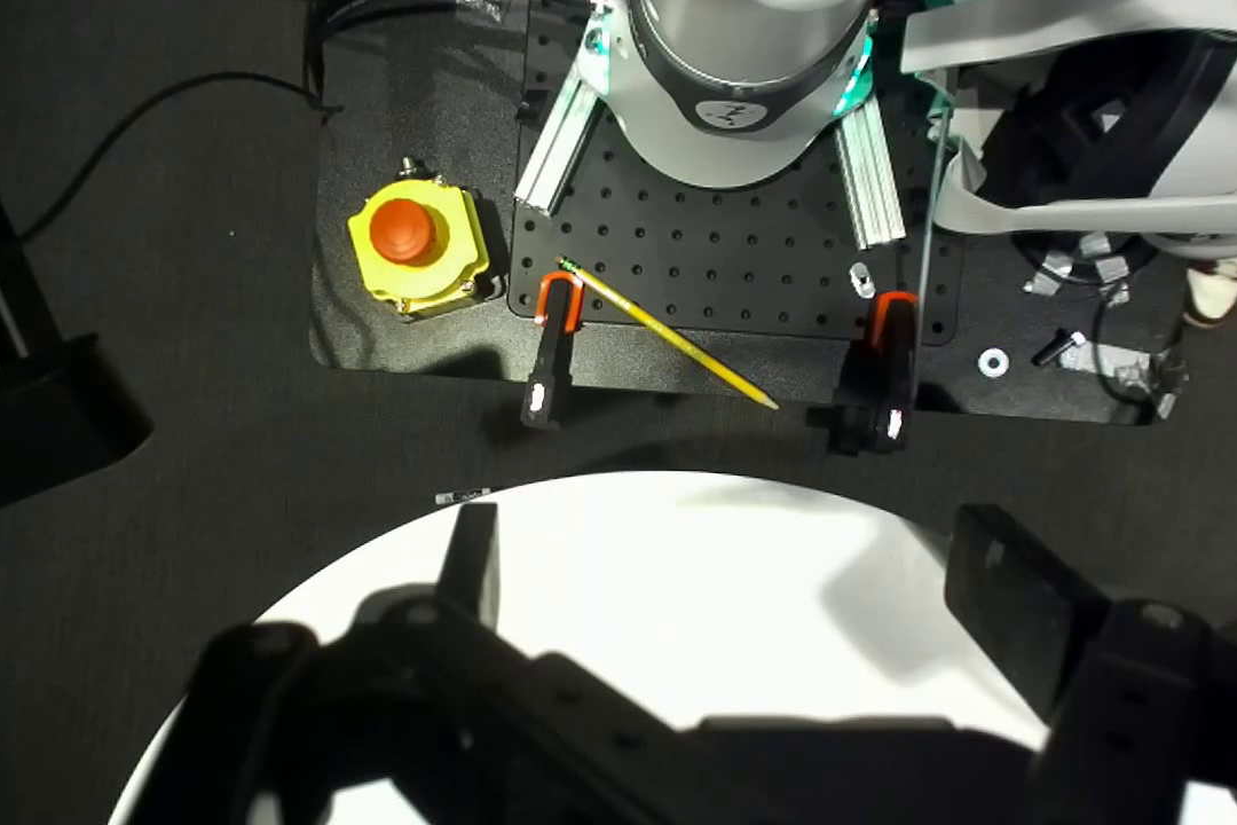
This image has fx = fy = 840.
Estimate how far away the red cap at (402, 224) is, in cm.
54.3
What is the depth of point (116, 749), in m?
1.509
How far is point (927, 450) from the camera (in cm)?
131.3
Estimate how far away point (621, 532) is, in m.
0.656
